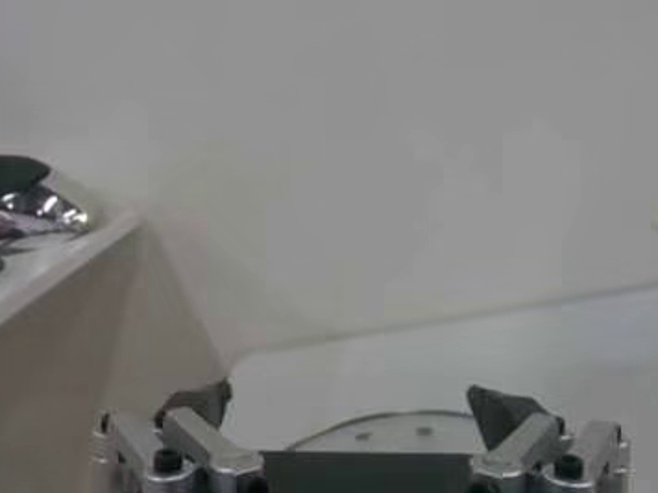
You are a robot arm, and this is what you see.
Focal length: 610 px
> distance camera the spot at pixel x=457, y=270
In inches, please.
28
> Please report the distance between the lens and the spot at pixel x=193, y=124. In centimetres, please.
69
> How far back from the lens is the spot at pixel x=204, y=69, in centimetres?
67
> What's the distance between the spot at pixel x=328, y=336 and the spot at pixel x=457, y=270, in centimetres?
18
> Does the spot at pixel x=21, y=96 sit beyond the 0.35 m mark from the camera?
Yep
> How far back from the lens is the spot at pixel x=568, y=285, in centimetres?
69
